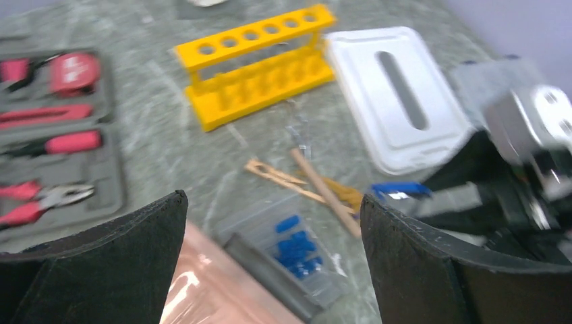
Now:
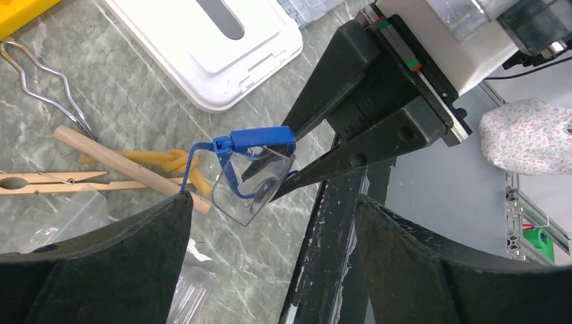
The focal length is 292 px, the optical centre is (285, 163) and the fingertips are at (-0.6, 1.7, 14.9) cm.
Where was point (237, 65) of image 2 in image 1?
[414, 147]
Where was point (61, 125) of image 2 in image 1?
[295, 148]
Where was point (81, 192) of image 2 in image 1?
[289, 188]
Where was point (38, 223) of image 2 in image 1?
[262, 196]
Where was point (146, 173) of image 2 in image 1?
[330, 194]
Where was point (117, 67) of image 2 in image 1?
[334, 126]
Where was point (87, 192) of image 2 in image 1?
[292, 190]
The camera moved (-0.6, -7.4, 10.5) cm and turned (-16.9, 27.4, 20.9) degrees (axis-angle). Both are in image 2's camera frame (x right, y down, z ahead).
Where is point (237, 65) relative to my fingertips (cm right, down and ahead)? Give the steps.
Same point in image 1: (414, 147)
Lens distortion: small
Corrected for the turn = (414, 147) rotated by (16.9, -27.4, -20.9) degrees = (243, 41)
Parallax in y = 41 - 65 = -24 px
Pixels from centre = 41 - 163 = -122 px
Depth = (focal length × move down - pixels from centre × move ahead) / parallax = (292 × (-7.4) - (-122) × 10.5) / (-24) = (-2160.8 - (-1281)) / (-24) = -879.8 / (-24) = 36.7 cm
Right of the camera = (x - centre x) × depth / focal length = (237 - 285) × 36.7 / 292 = -6.0 cm
Down from the camera = (y - centre y) × depth / focal length = (65 - 163) × 36.7 / 292 = -12.3 cm
From the fingertips = (right, down, depth) - fingertips = (-6.0, -12.3, 36.7) - (-0.6, 1.7, 14.9) = (-5.4, -14.0, 21.8) cm
Between the fingers? no
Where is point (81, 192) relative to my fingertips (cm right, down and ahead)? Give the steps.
Same point in image 1: (289, 188)
Lens distortion: small
Corrected for the turn = (289, 188) rotated by (16.9, -27.4, -20.9) degrees = (133, 124)
Parallax in y = 124 - 192 = -68 px
Pixels from centre = 124 - 163 = -39 px
Depth = (focal length × move down - pixels from centre × move ahead) / parallax = (292 × (-7.4) - (-39) × 10.5) / (-68) = (-2160.8 - (-409.5)) / (-68) = -1751.3 / (-68) = 25.8 cm
Right of the camera ≈ -18.3 cm
Down from the camera ≈ 2.5 cm
From the fingertips = (right, down, depth) - fingertips = (-18.3, 2.5, 25.8) - (-0.6, 1.7, 14.9) = (-17.7, 0.8, 10.9) cm
Between the fingers? no
